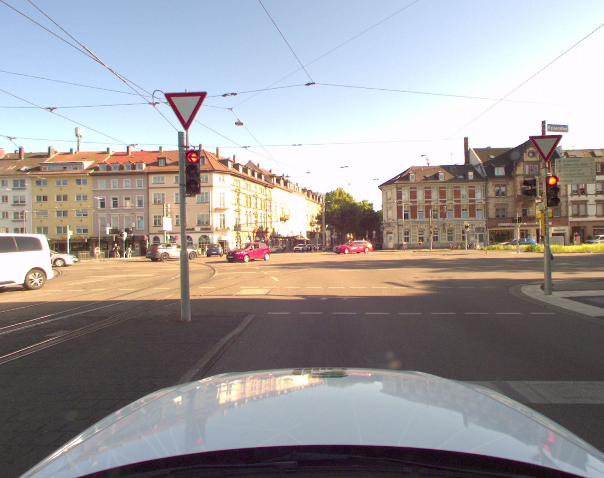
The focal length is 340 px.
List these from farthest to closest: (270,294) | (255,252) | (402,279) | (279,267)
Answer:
(255,252) > (279,267) > (402,279) > (270,294)

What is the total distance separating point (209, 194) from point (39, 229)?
3059 centimetres

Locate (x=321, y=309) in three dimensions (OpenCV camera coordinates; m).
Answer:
(0.45, 1.51, 7.37)

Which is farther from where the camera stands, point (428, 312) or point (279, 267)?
point (279, 267)

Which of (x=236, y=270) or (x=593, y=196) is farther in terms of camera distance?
(x=593, y=196)

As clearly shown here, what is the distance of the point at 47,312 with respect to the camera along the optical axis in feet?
24.9

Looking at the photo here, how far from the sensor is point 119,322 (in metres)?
6.38

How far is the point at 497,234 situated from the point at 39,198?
80364 millimetres

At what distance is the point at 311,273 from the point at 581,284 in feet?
32.1

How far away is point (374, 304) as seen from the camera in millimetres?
7841

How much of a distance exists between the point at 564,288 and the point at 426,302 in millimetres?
4580

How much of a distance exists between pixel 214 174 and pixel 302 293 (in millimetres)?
52965

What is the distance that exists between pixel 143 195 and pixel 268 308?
5903 centimetres

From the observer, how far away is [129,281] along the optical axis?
14.0 metres

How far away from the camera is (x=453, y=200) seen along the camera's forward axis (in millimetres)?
56264

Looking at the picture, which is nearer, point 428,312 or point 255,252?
point 428,312

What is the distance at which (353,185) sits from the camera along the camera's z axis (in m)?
23.9

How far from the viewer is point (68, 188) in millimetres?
60211

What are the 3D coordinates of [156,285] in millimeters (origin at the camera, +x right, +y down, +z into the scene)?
(-5119, 1614, 12151)

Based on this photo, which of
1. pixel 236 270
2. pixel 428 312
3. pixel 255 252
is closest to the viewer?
pixel 428 312

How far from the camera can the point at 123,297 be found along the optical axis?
373 inches

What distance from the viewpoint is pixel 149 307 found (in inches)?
307

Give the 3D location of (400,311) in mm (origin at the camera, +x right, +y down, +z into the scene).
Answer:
(2138, 1542, 7179)
